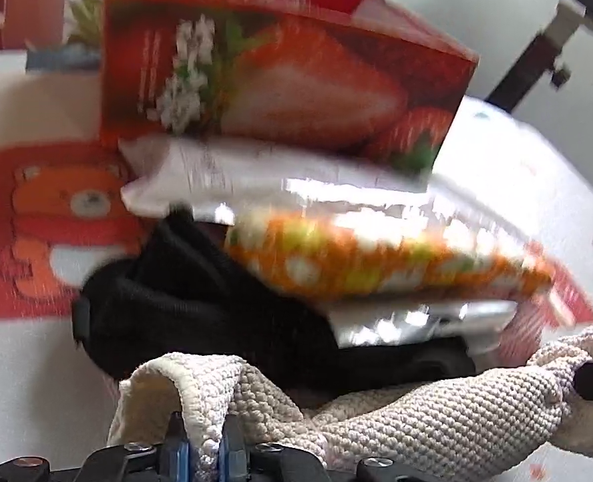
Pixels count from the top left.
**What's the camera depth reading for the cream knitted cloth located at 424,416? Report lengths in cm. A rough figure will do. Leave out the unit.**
17

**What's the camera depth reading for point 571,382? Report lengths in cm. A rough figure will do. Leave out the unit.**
21

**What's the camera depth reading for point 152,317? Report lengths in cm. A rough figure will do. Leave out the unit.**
17

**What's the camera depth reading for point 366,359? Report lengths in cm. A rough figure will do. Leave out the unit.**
20

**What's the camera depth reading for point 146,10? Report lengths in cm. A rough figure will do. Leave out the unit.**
30

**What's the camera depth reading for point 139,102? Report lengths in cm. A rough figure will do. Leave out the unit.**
34

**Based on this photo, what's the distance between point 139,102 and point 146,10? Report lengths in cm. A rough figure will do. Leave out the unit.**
7

